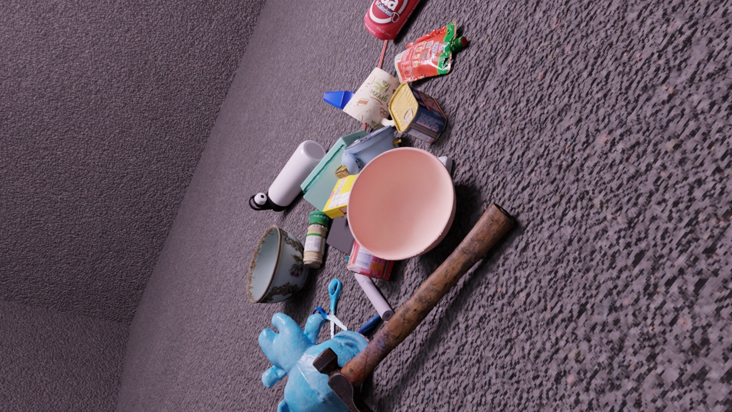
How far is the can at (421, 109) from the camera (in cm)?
81.3
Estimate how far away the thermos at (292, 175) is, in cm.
122.6
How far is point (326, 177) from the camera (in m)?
0.970
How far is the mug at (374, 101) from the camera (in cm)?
94.3
